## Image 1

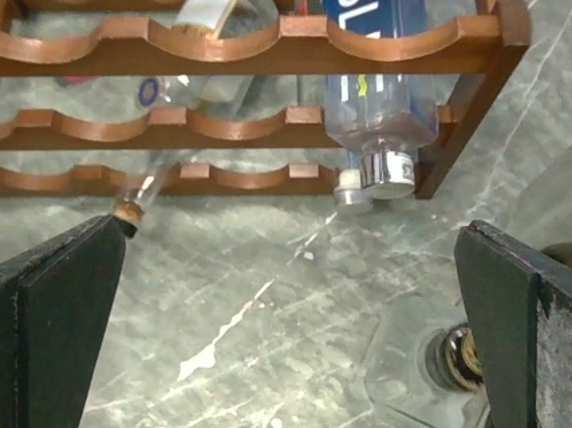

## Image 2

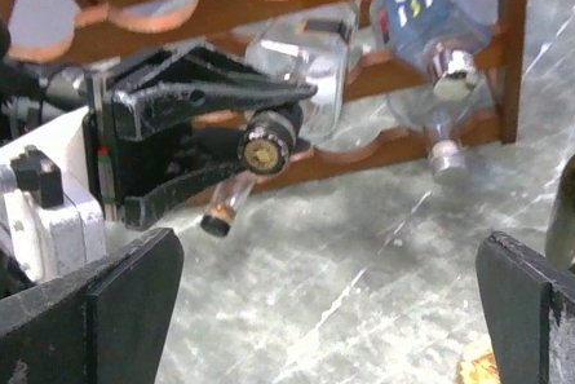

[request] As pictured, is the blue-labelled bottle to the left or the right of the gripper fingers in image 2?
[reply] right
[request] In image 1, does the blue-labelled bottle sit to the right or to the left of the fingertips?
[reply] right
